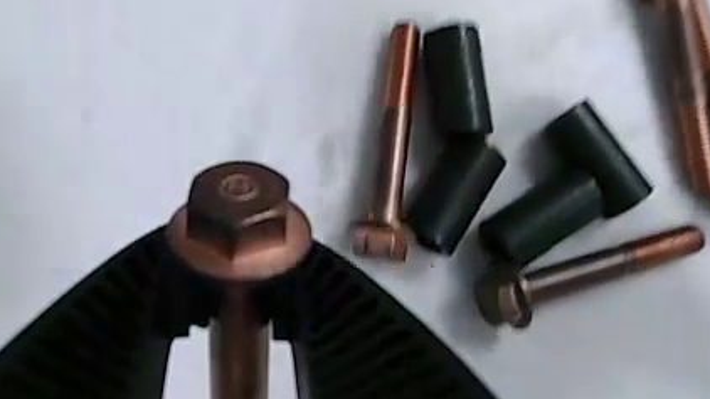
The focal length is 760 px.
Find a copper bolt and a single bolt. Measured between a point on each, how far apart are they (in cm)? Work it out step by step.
Copper bolt: pixel (234, 386), depth ≈ 12.9 cm
Single bolt: pixel (387, 143), depth ≈ 23.5 cm
Gap in the image plane ≈ 5.8 cm
Depth gap = 23.5 − 12.9 = 10.6 cm
Straight-line distance = √(gap in the image plane² + depth gap²) = √(5.8² + 10.6²) = 12.1 cm
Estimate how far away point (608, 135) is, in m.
0.234
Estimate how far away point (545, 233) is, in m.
0.226
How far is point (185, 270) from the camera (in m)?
0.116
